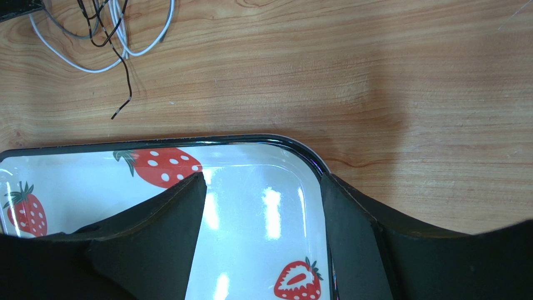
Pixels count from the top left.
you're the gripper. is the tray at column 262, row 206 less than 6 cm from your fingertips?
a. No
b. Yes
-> b
